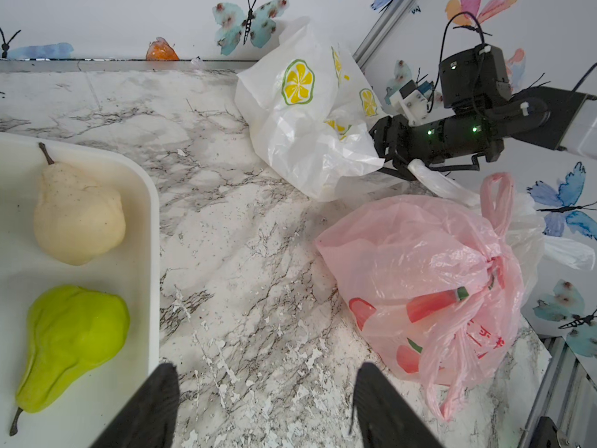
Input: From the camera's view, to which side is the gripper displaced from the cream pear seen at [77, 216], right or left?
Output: right
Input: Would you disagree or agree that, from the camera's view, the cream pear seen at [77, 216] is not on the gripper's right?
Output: agree
